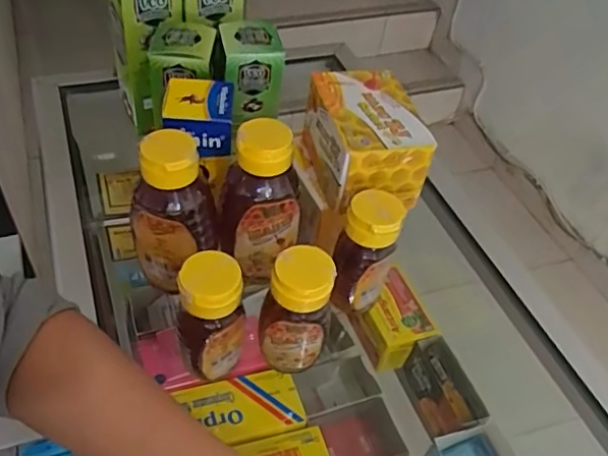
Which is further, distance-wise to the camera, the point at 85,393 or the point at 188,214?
the point at 188,214

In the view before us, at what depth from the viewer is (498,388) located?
5.307 feet

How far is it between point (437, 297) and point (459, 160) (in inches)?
28.86

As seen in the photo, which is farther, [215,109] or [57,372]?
[215,109]

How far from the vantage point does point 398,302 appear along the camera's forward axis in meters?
0.669

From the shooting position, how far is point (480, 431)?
0.600 metres

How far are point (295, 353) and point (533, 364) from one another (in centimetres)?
137.9

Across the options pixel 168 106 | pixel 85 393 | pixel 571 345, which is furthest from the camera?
pixel 571 345

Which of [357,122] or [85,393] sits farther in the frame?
[357,122]

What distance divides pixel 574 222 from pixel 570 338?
37.6 centimetres

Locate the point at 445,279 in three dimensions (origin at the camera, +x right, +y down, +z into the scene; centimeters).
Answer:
(41.9, 15.8, 175.2)

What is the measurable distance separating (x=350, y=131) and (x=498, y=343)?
1388mm

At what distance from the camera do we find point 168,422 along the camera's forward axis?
32.0 centimetres

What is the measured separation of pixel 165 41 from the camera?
1.525 ft

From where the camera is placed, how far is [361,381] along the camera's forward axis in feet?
2.803

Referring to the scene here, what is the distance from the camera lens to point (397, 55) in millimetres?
2271

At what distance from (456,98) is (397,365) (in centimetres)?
180.5

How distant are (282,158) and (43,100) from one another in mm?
406

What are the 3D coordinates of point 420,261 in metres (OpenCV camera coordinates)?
(0.346, 0.104, 1.768)

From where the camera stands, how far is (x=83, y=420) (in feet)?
1.062

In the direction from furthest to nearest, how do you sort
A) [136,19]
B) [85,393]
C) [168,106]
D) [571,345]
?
[571,345]
[136,19]
[168,106]
[85,393]

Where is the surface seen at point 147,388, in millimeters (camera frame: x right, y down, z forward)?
(-96, 98, 333)

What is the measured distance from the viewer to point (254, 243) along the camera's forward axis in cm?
43.6
